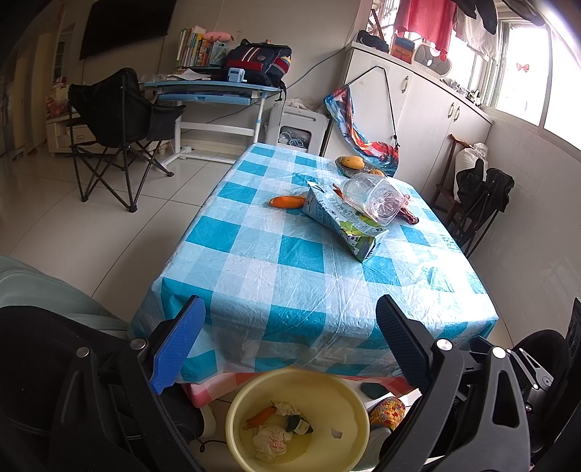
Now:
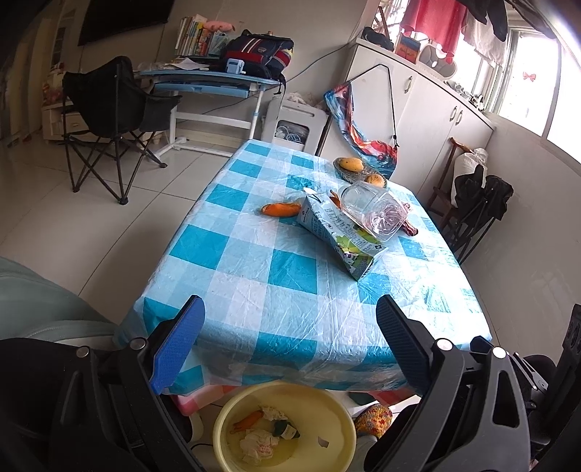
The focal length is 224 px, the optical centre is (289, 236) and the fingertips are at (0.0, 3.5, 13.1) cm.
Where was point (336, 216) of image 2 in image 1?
[339, 205]
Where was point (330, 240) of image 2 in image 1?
[334, 225]
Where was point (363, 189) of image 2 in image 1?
[362, 180]
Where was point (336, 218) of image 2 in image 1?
[339, 206]
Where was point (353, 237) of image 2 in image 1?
[355, 222]
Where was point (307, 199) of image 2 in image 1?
[311, 190]
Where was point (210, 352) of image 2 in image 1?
[224, 332]
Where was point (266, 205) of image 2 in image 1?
[274, 198]
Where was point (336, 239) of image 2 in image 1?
[339, 224]
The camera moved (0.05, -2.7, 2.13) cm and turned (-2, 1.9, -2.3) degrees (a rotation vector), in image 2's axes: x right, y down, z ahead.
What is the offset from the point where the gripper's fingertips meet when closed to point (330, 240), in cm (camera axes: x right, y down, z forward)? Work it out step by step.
Same point in image 1: (334, 225)
Lens distortion: small
With the camera's turn undone = (334, 225) rotated by (2, -1.9, 2.3) degrees = (327, 219)
Disparity in y = 219 − 240 = -21 px
Pixels from centre = 219 − 236 = -17 px
Depth = (focal length × move down − pixels from centre × move ahead) ÷ disparity = (224 × (-2.7) − (-17) × 2.13) ÷ (-21) = (-604.8 − (-36.21)) ÷ (-21) = -568.59 ÷ (-21) = 27.1 cm
Right of the camera = (x − centre x) × depth ÷ focal length = (330 − 289) × 27.1 ÷ 224 = 5.0 cm
Down from the camera = (y − centre y) × depth ÷ focal length = (240 − 236) × 27.1 ÷ 224 = 0.5 cm
Offset = (right, down, depth) − fingertips = (5.0, 0.5, 27.1) − (0.0, 3.5, 13.1) = (5.0, -3.0, 14.0) cm
Between the fingers? no
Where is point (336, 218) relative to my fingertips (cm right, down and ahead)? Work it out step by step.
Same point in image 1: (339, 206)
Lens distortion: small
With the camera's turn undone = (339, 206) rotated by (2, -1.9, 2.3) degrees = (333, 200)
Disparity in y = 200 − 218 = -18 px
Pixels from centre = 200 − 236 = -36 px
Depth = (focal length × move down − pixels from centre × move ahead) ÷ disparity = (224 × (-2.7) − (-36) × 2.13) ÷ (-18) = (-604.8 − (-76.68)) ÷ (-18) = -528.12 ÷ (-18) = 29.3 cm
Right of the camera ≈ 6.3 cm
Down from the camera ≈ -2.4 cm
Offset = (right, down, depth) − fingertips = (6.3, -2.4, 29.3) − (0.0, 3.5, 13.1) = (6.3, -5.9, 16.2) cm
Between the fingers? no
